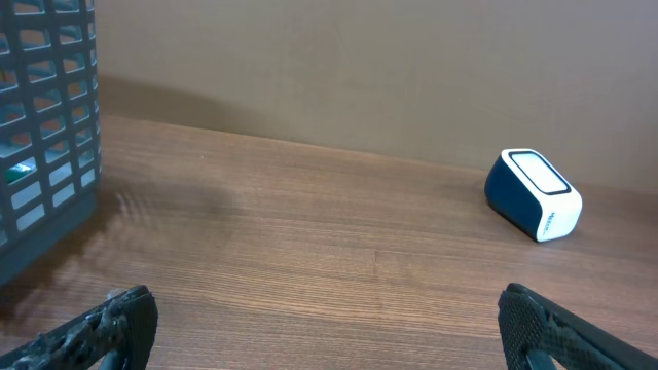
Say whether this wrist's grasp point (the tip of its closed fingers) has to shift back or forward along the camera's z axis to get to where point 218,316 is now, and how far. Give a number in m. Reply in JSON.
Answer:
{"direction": "forward", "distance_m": 0.185}

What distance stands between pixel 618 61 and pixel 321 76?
495 millimetres

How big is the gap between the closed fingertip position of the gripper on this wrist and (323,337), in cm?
20.5

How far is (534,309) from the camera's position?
7.8 cm

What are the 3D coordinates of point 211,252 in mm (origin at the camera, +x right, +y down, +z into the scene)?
(-122, 69, 344)

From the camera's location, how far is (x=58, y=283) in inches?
11.15

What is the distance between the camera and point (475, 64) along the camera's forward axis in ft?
1.825

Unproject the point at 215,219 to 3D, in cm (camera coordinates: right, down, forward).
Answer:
(-13.4, 4.0, 39.3)

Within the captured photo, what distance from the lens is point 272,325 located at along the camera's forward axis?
0.280 metres

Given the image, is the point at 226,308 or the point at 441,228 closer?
the point at 226,308

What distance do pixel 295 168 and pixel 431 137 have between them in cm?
26.8

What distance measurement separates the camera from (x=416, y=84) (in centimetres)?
57.5

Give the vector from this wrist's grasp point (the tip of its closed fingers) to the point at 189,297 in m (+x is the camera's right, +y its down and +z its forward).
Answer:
(-0.122, 0.064, 0.196)

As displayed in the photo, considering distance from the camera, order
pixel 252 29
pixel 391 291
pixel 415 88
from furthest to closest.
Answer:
pixel 415 88
pixel 252 29
pixel 391 291

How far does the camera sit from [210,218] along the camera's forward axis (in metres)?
0.393

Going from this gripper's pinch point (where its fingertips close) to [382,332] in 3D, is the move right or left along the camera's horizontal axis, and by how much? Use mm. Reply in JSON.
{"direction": "right", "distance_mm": 48}

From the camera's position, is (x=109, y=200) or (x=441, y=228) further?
(x=441, y=228)

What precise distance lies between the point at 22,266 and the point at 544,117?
2.468ft

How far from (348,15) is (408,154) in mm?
269

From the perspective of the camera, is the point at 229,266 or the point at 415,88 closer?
the point at 229,266

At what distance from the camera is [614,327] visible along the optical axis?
0.338m

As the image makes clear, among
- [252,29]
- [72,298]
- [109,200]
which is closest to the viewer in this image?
[72,298]

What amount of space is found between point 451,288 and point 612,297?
198 millimetres

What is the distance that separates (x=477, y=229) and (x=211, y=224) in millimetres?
349

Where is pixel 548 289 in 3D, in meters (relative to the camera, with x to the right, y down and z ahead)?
(0.249, 0.118, 0.375)

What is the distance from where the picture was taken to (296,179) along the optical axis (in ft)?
1.659

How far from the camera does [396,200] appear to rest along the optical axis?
49.5 cm
